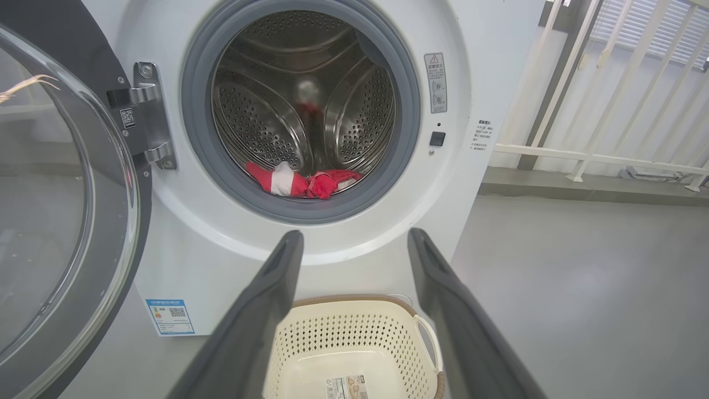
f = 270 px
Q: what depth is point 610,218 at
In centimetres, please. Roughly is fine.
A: 122cm.
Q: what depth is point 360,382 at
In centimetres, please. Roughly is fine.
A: 51cm.
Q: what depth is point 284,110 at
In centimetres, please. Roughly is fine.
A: 65cm.
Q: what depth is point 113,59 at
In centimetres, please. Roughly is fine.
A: 26cm.
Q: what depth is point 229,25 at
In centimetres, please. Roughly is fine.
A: 31cm.
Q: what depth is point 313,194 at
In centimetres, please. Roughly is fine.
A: 50cm.
